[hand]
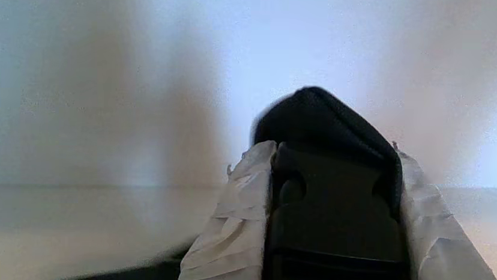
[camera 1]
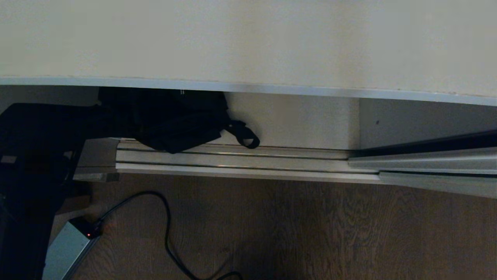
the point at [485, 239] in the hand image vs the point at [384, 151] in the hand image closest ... point at [384, 151] in the hand image
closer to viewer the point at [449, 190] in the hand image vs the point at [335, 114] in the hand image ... point at [335, 114] in the hand image
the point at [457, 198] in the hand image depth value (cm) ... 50
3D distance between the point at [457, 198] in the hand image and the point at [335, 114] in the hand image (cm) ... 47
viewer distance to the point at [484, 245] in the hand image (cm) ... 42
